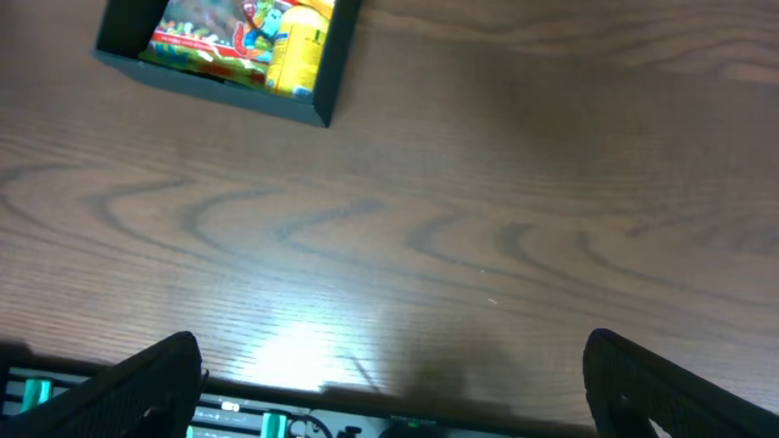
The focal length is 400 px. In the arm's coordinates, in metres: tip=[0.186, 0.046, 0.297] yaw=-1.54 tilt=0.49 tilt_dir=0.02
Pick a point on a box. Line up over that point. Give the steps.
Box: at (130, 17)
Where the gripper would land: (386, 269)
Gap right in the picture ≈ -0.247 m
Gap up in the picture ≈ 0.243 m
Picture right, in the arm's axes = (cos(yaw), sin(yaw)) = (cos(-1.54), sin(-1.54)) = (0.031, -1.000)
Picture up, in the arm's axes = (-sin(yaw), cos(yaw)) = (1.000, 0.031)
Move = gap right × picture right + gap up × picture up = -0.247 × (0.031, -1.000) + 0.243 × (1.000, 0.031) = (0.235, 0.255) m
New position = tip + move = (0.186, 0.046) + (0.235, 0.255) = (0.421, 0.301) m
Distance to move = √(0.235² + 0.255²) = 0.347 m
Lined up already (within 0.02 m)? 0.347 ≥ 0.02, so no
